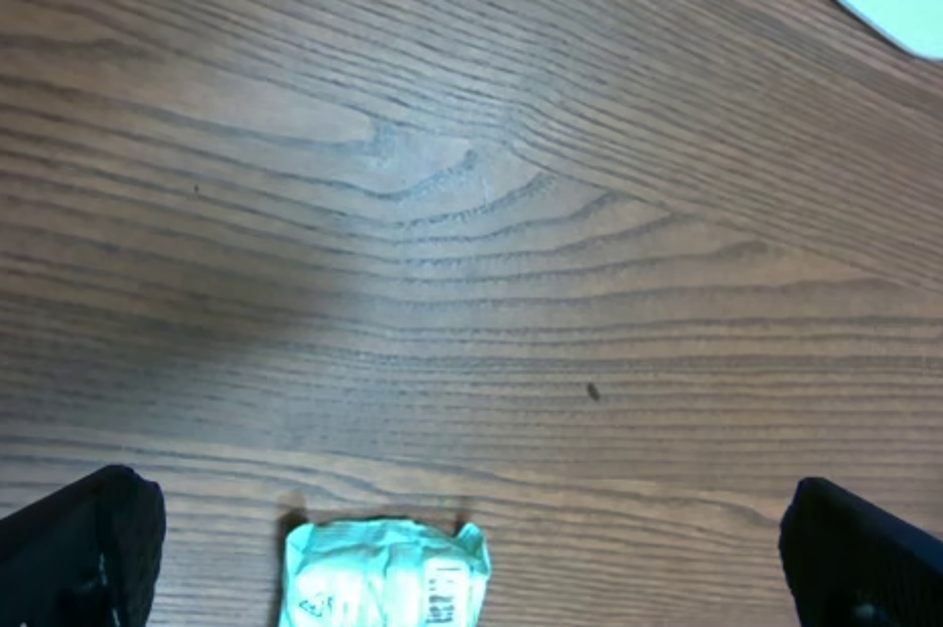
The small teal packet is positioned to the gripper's left.
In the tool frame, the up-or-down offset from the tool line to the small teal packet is 13.1cm down.
